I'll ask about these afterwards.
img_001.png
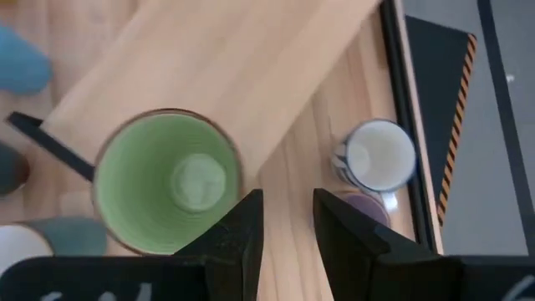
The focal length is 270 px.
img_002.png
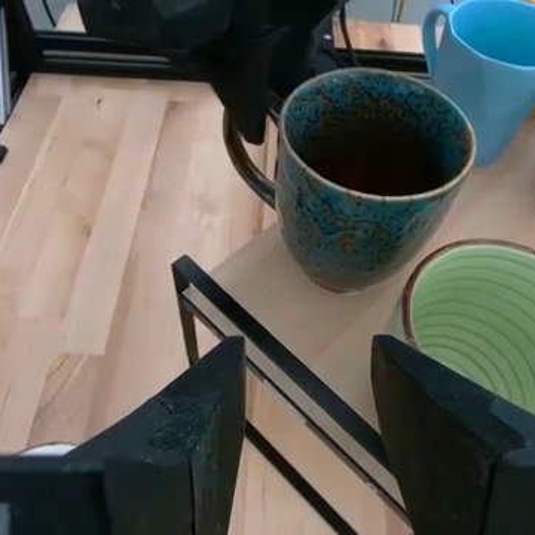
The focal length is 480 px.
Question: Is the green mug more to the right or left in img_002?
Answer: right

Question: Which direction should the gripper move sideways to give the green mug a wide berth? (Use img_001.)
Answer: right

